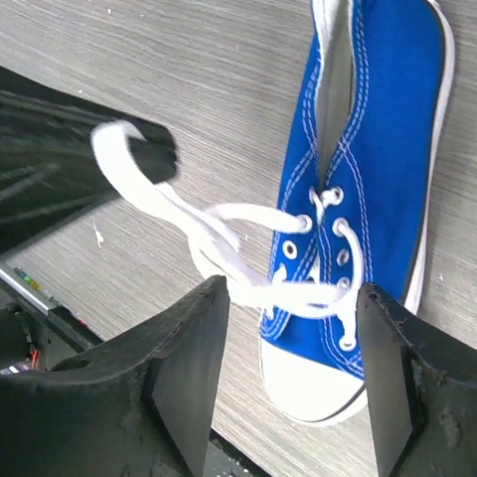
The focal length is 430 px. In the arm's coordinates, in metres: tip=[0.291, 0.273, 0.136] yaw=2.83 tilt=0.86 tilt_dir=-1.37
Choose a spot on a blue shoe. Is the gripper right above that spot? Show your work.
Blue shoe: at (363, 245)
Going straight down, the gripper lands at: (377, 249)
Gap right in the image: about -0.006 m
Gap up in the image: about 0.002 m
Image right, in the arm's axes = (cos(yaw), sin(yaw)) = (cos(2.83), sin(2.83)) = (-0.952, 0.307)
Image up, in the arm's axes = (-sin(yaw), cos(yaw)) = (-0.307, -0.952)
Move = gap right * image right + gap up * image up = -0.006 * (-0.952, 0.307) + 0.002 * (-0.307, -0.952) = (0.005, -0.004) m
Goal = tip + move = (0.291, 0.273) + (0.005, -0.004) = (0.296, 0.269) m
Length of the move = sqrt(0.005^2 + (-0.004)^2) = 0.006 m
Lined up (within 0.02 m)? 0.006 < 0.02, so yes
